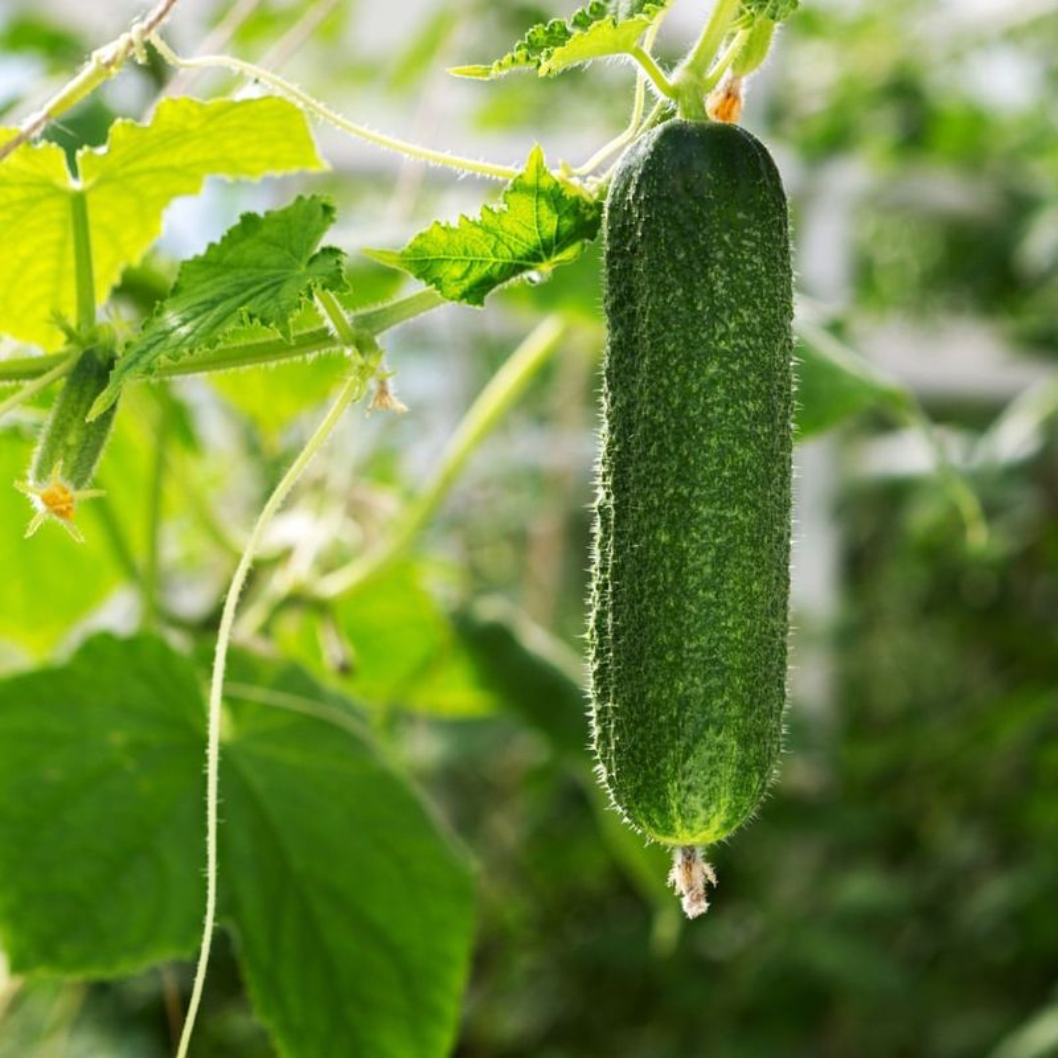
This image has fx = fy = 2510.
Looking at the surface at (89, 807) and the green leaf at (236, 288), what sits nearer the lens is the green leaf at (236, 288).
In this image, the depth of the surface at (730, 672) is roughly 45.5 centimetres.
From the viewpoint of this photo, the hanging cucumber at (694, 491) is 45.2 centimetres away.
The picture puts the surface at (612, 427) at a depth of 46.3 centimetres.
